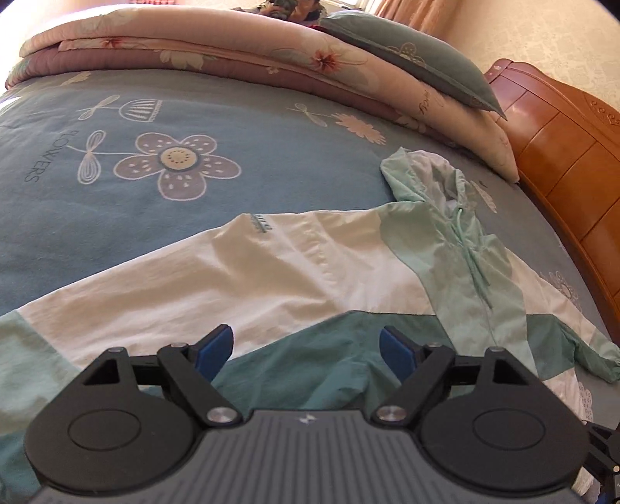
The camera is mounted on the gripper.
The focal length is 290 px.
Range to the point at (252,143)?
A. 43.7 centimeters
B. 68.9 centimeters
A
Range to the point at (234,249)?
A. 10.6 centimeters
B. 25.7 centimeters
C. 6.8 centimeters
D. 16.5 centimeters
B
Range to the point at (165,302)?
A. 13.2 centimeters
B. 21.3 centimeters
B
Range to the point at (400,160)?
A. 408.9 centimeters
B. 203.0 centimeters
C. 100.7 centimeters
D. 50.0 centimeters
D
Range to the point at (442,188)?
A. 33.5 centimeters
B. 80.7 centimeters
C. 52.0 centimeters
C
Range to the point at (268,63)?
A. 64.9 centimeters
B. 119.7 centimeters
A
